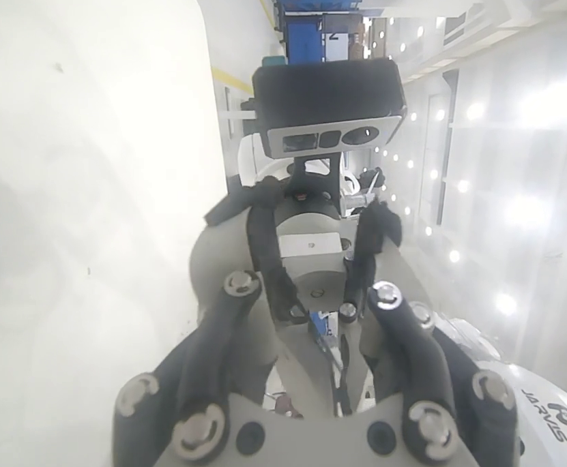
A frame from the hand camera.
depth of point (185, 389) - 2.9 in
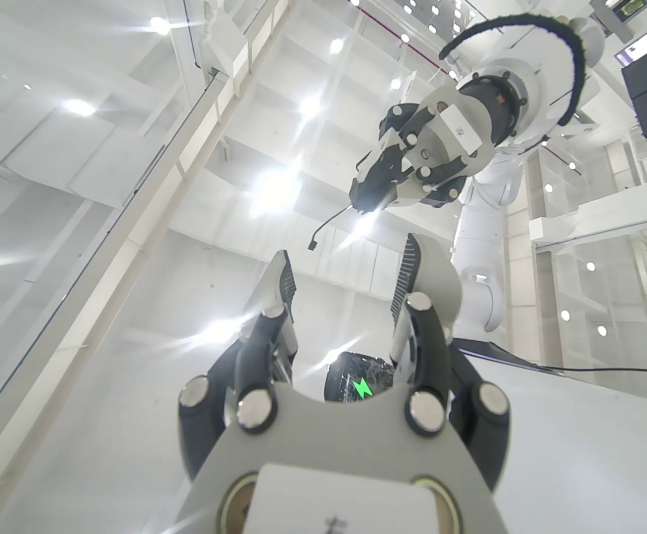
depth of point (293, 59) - 220.7 in
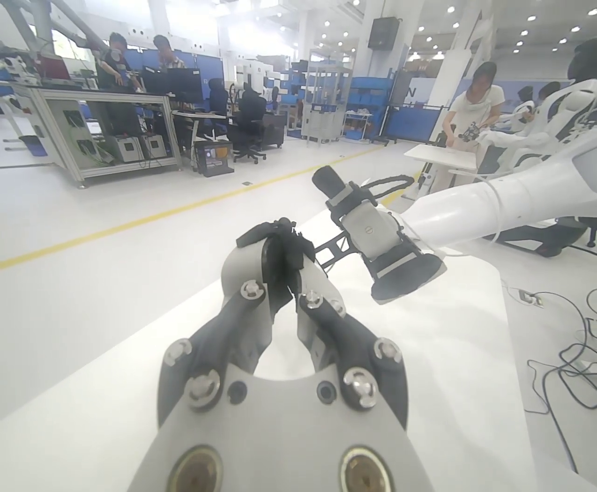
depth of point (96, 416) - 11.6 in
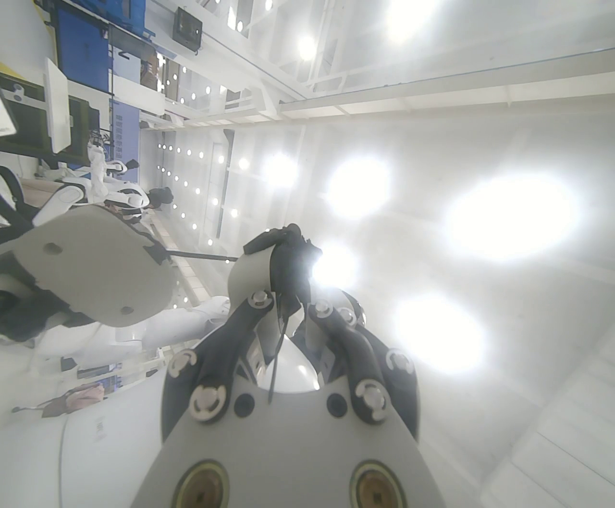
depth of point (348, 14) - 161.1 in
